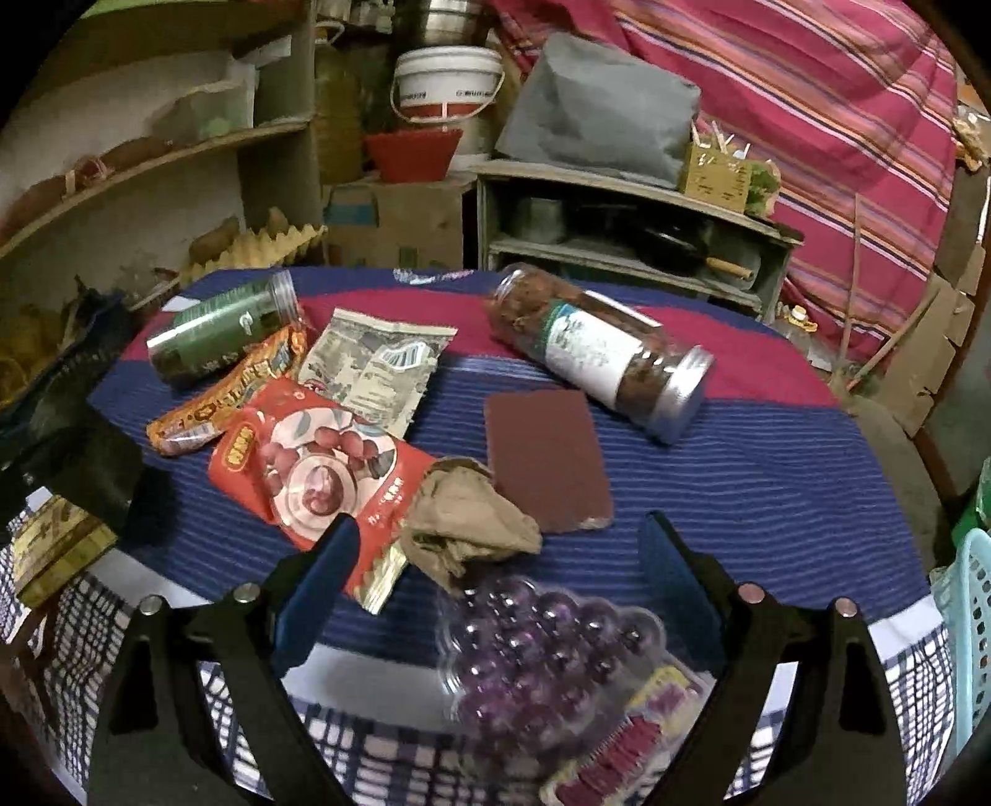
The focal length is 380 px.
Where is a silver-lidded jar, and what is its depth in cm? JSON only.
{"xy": [589, 340], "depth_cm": 20.2}
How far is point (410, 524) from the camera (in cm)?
12.5
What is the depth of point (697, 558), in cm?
8.1
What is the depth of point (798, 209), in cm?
83.2
